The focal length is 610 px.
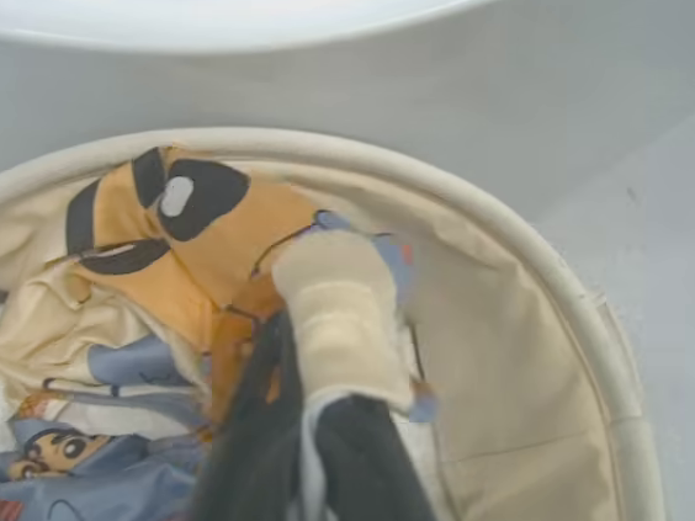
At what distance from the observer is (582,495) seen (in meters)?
0.259

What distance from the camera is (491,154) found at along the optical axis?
0.961ft

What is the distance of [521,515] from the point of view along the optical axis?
28.2 centimetres

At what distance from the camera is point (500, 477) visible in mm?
298

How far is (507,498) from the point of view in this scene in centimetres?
29.2

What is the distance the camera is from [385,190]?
22.7 cm

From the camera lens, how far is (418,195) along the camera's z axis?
231 millimetres
